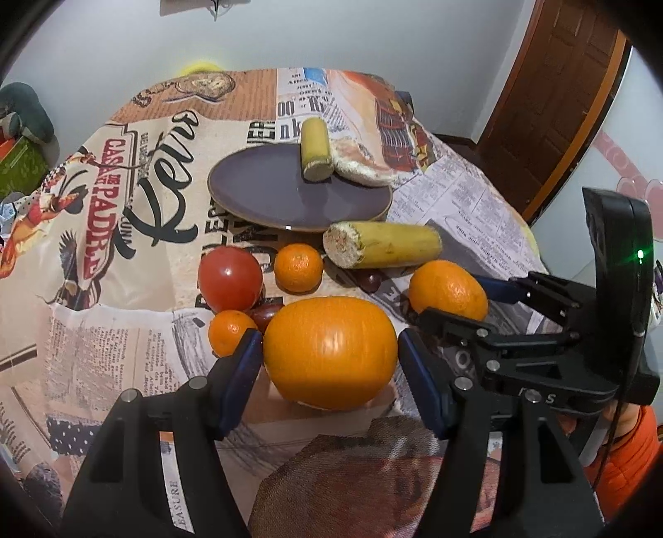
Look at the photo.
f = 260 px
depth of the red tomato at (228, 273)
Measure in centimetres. approx. 15.5 cm
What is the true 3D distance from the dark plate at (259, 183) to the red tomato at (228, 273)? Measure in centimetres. approx. 13.6 cm
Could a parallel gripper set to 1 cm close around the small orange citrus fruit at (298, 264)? no
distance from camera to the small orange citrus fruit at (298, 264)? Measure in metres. approx. 0.182 m
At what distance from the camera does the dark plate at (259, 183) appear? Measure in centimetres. approx. 25.3 cm
